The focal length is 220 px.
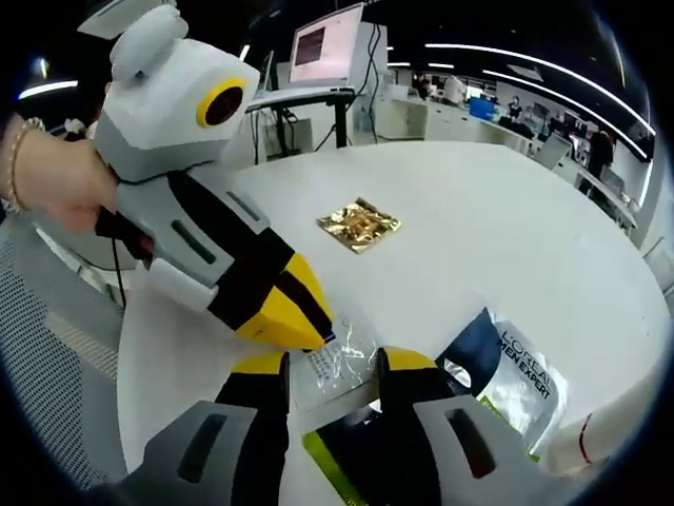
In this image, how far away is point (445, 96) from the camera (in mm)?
3031

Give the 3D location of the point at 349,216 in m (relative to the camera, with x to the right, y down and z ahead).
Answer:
(0.017, -0.040, 0.233)

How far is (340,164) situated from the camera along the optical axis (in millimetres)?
359

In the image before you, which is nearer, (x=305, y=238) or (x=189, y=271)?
(x=189, y=271)

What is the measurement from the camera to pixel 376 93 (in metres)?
2.832

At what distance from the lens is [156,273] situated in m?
0.071

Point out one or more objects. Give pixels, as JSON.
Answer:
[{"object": "clear plastic sachet", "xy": [339, 364]}]

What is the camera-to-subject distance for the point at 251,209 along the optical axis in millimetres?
130

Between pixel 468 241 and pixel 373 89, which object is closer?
pixel 468 241

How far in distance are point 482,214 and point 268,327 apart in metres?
0.277

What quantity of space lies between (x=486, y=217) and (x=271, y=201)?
27.6 cm

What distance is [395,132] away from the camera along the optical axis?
3119mm

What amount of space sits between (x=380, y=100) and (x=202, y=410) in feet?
12.216

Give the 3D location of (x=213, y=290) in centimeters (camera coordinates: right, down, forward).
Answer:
(-5.1, 1.5, 8.5)

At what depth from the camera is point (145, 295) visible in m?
0.159

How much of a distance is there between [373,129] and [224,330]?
3.850 meters

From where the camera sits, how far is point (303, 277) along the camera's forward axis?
129 millimetres

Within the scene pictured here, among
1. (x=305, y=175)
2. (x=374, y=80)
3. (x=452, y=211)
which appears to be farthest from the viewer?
(x=374, y=80)
